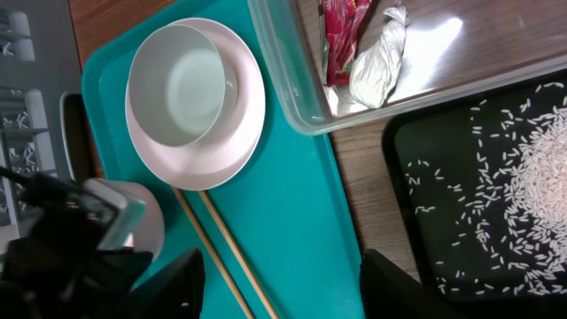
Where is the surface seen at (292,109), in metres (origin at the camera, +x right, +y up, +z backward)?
(0.008, 0.034, -0.202)

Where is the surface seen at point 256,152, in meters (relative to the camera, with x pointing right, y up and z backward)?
(-0.026, 0.006, -0.312)

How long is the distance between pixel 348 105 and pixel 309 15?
0.10m

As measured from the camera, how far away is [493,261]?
24.1cm

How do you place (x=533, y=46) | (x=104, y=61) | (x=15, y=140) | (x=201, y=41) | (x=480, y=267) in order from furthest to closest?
(x=104, y=61), (x=15, y=140), (x=201, y=41), (x=480, y=267), (x=533, y=46)

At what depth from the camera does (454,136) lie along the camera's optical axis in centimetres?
24.3

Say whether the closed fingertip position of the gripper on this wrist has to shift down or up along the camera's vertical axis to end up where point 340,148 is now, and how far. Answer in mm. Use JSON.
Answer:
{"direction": "up", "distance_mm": 44}

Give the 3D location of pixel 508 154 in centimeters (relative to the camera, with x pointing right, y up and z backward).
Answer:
(18.5, 0.3, -23.1)

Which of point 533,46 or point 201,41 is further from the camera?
point 201,41

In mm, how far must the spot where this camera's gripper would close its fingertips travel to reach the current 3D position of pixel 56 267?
187

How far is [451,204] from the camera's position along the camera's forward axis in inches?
9.81

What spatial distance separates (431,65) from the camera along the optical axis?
24.6cm

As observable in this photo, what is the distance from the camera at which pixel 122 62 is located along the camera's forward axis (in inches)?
14.53

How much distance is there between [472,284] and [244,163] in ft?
0.77

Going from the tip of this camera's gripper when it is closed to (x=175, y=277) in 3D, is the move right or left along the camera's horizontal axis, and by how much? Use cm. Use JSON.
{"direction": "left", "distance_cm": 2.6}

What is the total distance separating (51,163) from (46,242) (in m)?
0.21

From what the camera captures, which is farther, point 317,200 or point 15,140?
point 15,140

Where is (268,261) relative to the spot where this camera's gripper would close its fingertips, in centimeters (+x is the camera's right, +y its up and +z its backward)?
(-1.3, -8.0, -22.4)

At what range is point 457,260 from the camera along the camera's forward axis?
0.25m

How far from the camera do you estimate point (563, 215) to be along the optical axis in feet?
0.73

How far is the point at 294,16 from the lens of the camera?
11.04 inches

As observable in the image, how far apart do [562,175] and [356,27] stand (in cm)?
19.6

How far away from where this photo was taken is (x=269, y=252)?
31.8 cm

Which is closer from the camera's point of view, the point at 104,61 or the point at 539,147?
the point at 539,147

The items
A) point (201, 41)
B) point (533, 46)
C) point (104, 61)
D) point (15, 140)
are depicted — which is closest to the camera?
point (533, 46)

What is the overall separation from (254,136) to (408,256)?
0.19 m
